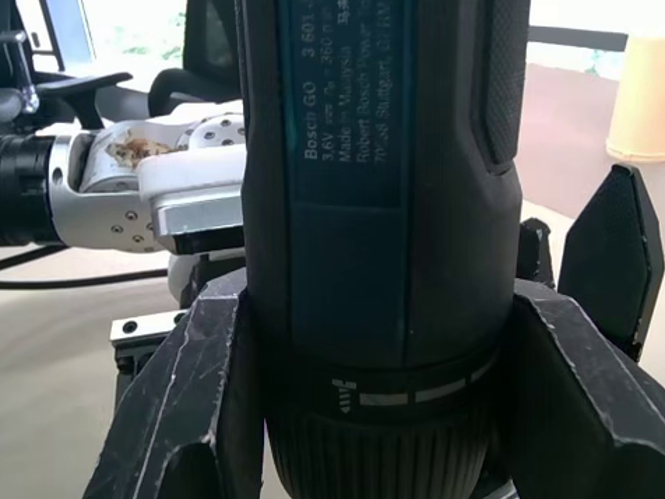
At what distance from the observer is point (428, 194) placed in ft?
0.207

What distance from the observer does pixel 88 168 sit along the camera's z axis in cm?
26.3

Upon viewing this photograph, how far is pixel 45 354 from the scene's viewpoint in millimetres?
282

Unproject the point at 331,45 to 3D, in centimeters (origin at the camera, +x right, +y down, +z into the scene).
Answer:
(0.0, -2.3, 6.0)

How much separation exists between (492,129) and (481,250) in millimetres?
15

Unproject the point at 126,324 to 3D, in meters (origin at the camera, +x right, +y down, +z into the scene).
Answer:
(-0.067, 0.024, 0.180)

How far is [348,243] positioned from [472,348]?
0.074 ft

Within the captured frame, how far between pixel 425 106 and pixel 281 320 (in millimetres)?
34

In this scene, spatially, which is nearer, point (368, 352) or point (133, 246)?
point (368, 352)

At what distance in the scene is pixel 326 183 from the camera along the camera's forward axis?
6.5 cm

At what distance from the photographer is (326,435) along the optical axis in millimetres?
79

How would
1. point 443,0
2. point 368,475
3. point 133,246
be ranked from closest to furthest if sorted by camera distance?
point 443,0, point 368,475, point 133,246

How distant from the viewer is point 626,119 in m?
0.482

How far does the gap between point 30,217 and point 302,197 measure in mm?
237

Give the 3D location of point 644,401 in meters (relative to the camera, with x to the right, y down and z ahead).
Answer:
(0.035, 0.017, 0.061)

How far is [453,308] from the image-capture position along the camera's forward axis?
69 millimetres

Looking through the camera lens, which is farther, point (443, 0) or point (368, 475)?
point (368, 475)

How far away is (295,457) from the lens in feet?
0.284

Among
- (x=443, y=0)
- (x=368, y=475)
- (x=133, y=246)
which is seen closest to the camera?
(x=443, y=0)

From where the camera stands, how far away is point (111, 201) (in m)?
0.254

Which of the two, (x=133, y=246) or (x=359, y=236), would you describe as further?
(x=133, y=246)

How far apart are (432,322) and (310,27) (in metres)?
0.038

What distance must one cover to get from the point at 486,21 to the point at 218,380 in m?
0.050
